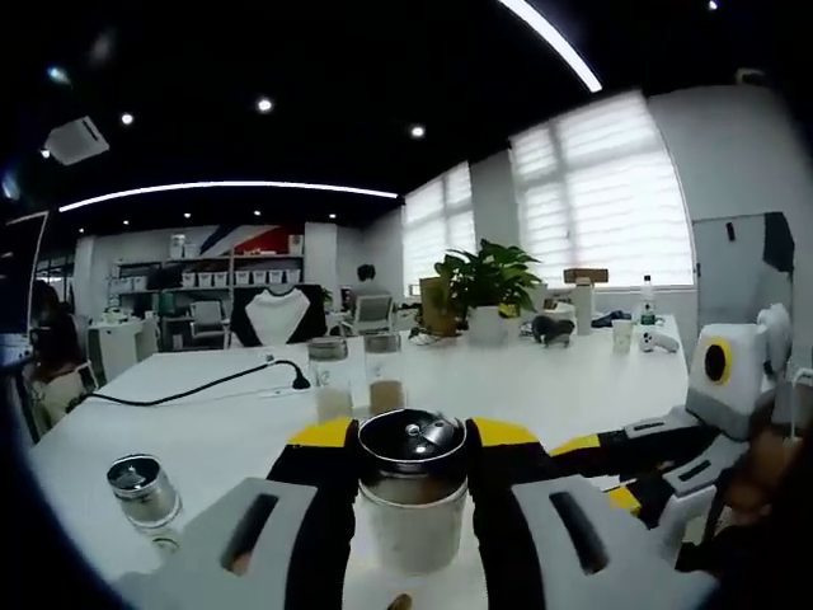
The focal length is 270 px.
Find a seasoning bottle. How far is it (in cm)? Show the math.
Position in the image: (382, 348)
Endpoints: (368, 375), (402, 372)
Size in pixels = √((402 − 368)² + (375 − 372)²) = 34 px
Physical size ≈ 5.0 cm
Distance from the camera = focal length × physical size ÷ size in pixels = 270 × 5.0 ÷ 34 = 39.7 cm
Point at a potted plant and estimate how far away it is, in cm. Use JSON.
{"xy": [492, 278], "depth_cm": 84.9}
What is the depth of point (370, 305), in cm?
272.7
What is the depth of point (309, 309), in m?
1.131
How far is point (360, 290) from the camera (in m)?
2.877
